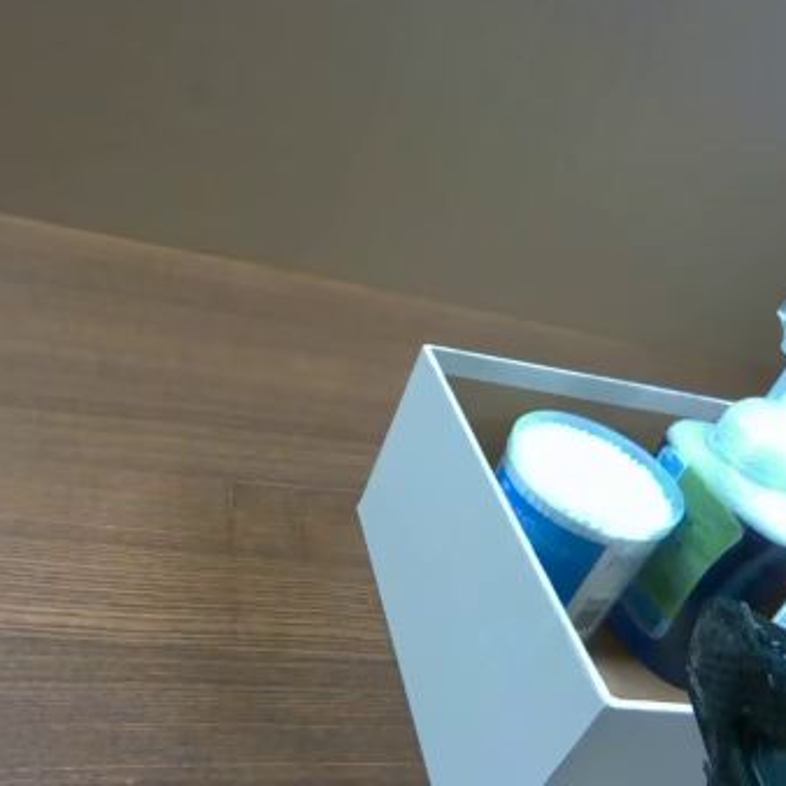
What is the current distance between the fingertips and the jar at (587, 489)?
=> 0.254 m.
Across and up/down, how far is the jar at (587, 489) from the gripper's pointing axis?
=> 0.110 m right, then 0.116 m down.
